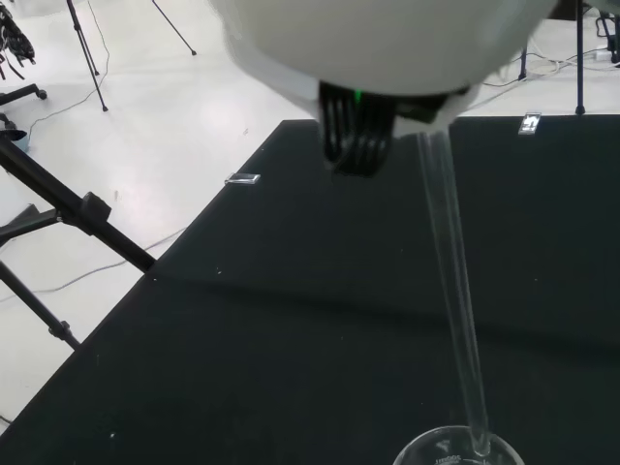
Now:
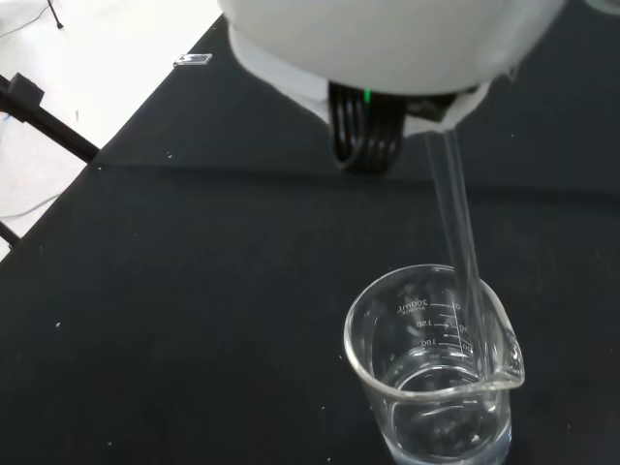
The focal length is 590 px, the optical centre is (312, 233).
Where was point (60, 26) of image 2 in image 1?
[106, 110]
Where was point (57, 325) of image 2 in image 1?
[111, 435]
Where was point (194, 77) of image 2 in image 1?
[243, 197]
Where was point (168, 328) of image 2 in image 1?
[214, 448]
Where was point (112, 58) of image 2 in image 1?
[153, 143]
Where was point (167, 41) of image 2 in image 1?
[205, 129]
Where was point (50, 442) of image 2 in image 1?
out of view
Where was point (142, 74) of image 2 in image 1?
[180, 159]
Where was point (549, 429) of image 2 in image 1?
out of view
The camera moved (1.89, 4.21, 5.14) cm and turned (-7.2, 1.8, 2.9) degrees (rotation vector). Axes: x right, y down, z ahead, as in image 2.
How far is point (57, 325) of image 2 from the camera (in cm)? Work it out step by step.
Match in image 1: (111, 435)
Lens distortion: small
Without the rotation = (111, 435) rotated by (7.2, -1.8, -2.9) degrees = (106, 367)
Shift in x = 106 − 57 = 49 px
Pixels from centre = 106 − 312 = -206 px
Depth = (focal length × move right − pixels from centre × move ahead) ÷ shift = (590 × 1.89 − (-206) × 5.14) ÷ 49 = (1115.1 − (-1058.84)) ÷ 49 = 2173.94 ÷ 49 = 44.4 cm
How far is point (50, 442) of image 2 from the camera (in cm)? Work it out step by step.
Match in image 1: out of view, so can't triangulate
Estimated depth ≈ 37.6 cm
